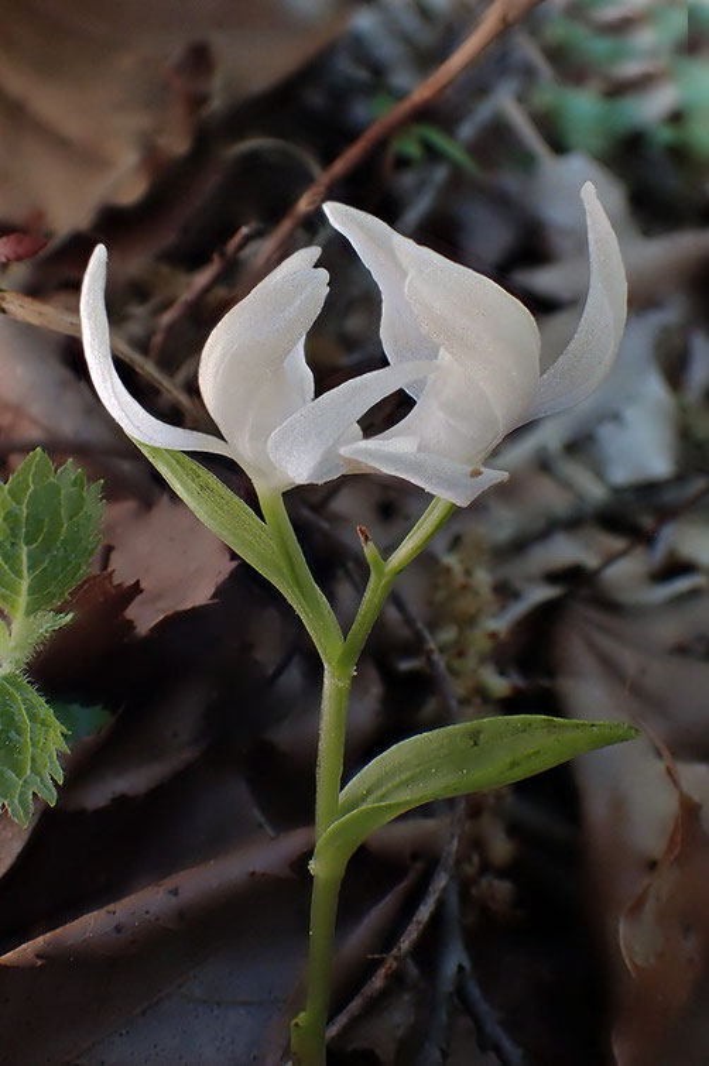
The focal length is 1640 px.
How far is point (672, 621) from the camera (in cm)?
13.1
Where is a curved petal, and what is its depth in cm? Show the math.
Location: (592, 324)
Edges: (567, 405), (592, 185)
Apparent size = sqrt((592 - 567)^2 + (405 - 185)^2) = 221 px
True size ≈ 1.1 cm
Distance = focal length * true size / apparent size = 1640 * 1.1 / 221 = 8.2 cm
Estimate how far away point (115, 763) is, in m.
0.100
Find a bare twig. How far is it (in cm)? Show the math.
Location: (407, 933)
Edges: (334, 1038), (463, 809)
Apparent size = sqrt((463 - 334)^2 + (1038 - 809)^2) = 263 px
True size ≈ 1.5 cm
Distance = focal length * true size / apparent size = 1640 * 1.5 / 263 = 9.4 cm
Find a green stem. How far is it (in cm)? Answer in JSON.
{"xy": [389, 578], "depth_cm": 8.2}
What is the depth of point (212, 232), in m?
0.139
